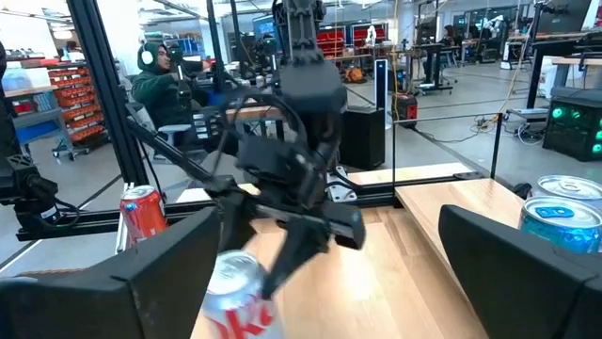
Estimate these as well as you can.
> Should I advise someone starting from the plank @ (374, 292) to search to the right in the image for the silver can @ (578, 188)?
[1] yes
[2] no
[1] yes
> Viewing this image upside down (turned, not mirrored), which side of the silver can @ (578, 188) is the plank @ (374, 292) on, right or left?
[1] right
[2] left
[1] right
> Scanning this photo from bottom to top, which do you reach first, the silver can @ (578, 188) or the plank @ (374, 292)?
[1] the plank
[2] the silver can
[1] the plank
